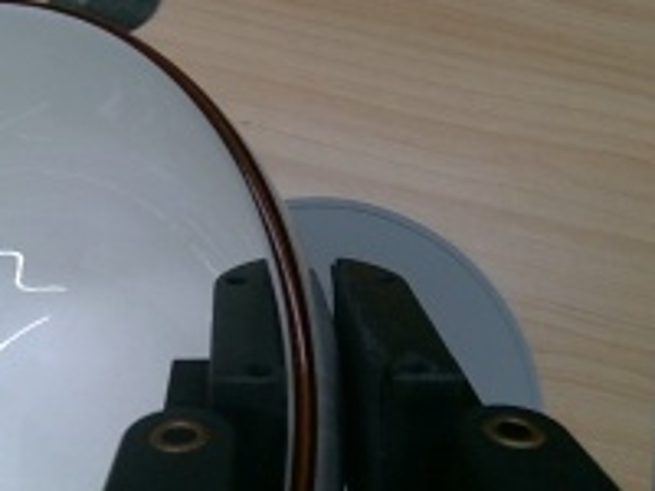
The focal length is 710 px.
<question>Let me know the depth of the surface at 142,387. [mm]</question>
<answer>Its depth is about 164 millimetres.</answer>
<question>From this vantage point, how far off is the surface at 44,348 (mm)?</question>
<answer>Its depth is about 170 millimetres.</answer>
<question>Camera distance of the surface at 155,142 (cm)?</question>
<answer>Roughly 14.7 centimetres.</answer>
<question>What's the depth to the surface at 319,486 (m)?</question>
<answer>I'd say 0.077 metres.</answer>
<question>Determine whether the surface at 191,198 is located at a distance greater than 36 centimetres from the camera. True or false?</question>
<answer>false</answer>
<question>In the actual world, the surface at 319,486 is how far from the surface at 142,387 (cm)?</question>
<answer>The distance is about 9.8 centimetres.</answer>
